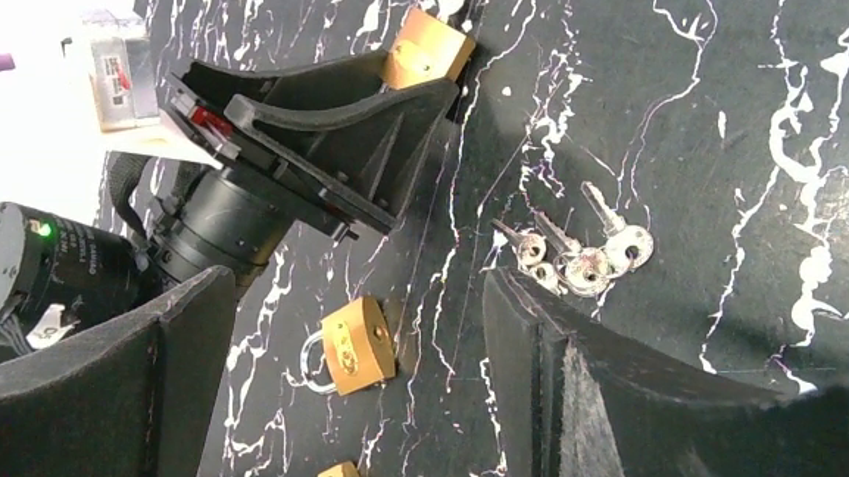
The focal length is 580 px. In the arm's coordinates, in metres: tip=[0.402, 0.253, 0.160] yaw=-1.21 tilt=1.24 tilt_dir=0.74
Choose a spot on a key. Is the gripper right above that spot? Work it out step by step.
Key: pixel (629, 246)
Where the gripper would land: (598, 293)
Offset right in the picture ≈ 0.015 m
Offset up in the picture ≈ 0.019 m
Picture right, in the arm's axes = (cos(yaw), sin(yaw)) = (cos(-1.21), sin(-1.21)) = (0.353, -0.936)
Picture up, in the arm's axes = (-sin(yaw), cos(yaw)) = (0.936, 0.353)
Move = offset right × picture right + offset up × picture up = 0.015 × (0.353, -0.936) + 0.019 × (0.936, 0.353) = (0.023, -0.007) m
Goal = tip + move = (0.402, 0.253) + (0.023, -0.007) = (0.425, 0.246) m
Distance to move = √(0.023² + (-0.007)²) = 0.024 m
Lined up (within 0.02 m)? 0.024 ≥ 0.02, so no
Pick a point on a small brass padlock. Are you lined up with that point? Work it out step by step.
Small brass padlock: pixel (428, 50)
Where the gripper would land: (598, 293)
Offset right in the picture ≈ -0.076 m
Offset up in the picture ≈ 0.130 m
Picture right, in the arm's axes = (cos(yaw), sin(yaw)) = (cos(-1.21), sin(-1.21)) = (0.353, -0.936)
Picture up, in the arm's axes = (-sin(yaw), cos(yaw)) = (0.936, 0.353)
Move = offset right × picture right + offset up × picture up = -0.076 × (0.353, -0.936) + 0.130 × (0.936, 0.353) = (0.095, 0.117) m
Goal = tip + move = (0.402, 0.253) + (0.095, 0.117) = (0.497, 0.370) m
Distance to move = √(0.095² + 0.117²) = 0.151 m
Lined up (within 0.02 m)? 0.151 ≥ 0.02, so no
